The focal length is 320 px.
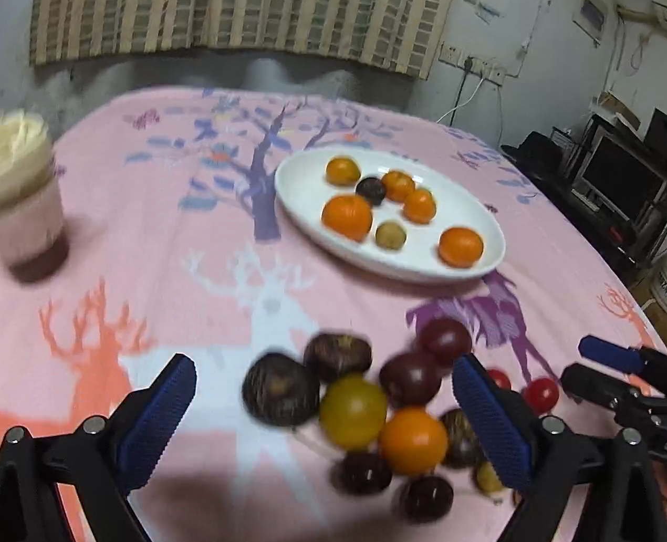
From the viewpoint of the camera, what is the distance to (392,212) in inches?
14.05

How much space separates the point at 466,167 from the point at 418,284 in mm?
402

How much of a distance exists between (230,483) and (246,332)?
3.95 inches

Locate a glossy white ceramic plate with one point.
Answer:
[306, 207]

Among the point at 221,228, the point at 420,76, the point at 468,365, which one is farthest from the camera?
the point at 420,76

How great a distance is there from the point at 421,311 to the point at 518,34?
141.4cm

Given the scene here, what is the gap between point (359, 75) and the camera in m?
1.000

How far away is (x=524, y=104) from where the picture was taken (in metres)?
1.144

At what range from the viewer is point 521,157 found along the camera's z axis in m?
1.135

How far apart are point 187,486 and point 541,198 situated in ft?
2.207

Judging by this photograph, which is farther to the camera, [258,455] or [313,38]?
[313,38]

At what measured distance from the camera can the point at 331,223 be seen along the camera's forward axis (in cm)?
27.4

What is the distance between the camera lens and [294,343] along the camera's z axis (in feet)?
0.687

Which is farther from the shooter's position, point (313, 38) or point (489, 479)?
point (313, 38)

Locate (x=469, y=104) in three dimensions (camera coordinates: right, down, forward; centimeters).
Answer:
(57.0, -68.6, 112.9)

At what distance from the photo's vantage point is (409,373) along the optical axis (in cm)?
17.6

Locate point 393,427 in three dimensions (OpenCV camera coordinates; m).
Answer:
(0.032, 0.081, 0.152)

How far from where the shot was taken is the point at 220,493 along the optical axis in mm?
127
